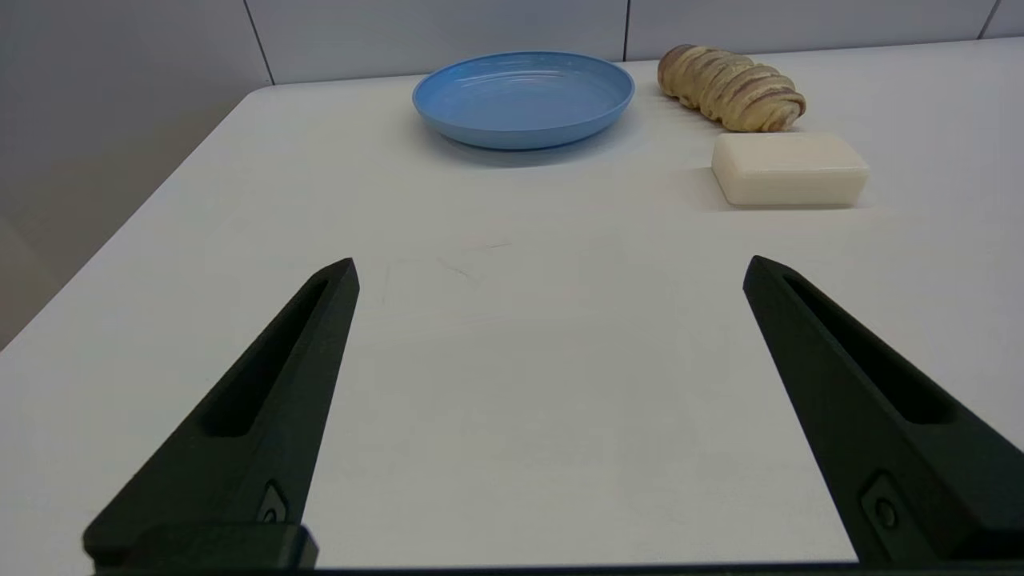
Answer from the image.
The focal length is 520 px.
Could you tell me the width of the long bread at [732, 88]? -> 6.1 cm.
the depth at the long bread at [732, 88]? -> 42.5 cm.
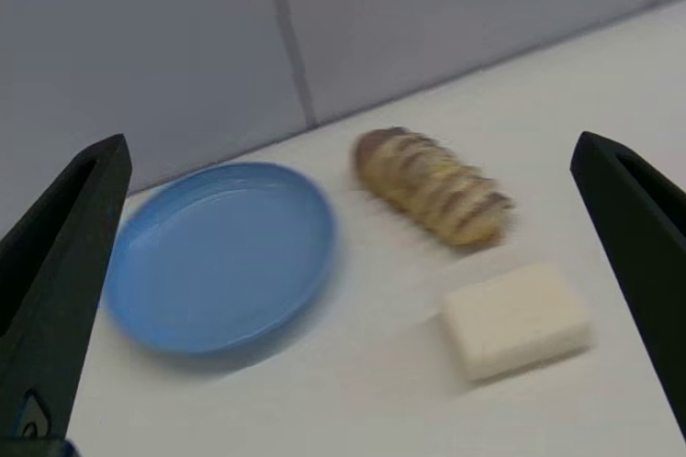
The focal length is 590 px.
Could you tell me the width of the loaf at [432, 187]? -> 6.5 cm.
the depth at the loaf at [432, 187]? -> 47.0 cm.
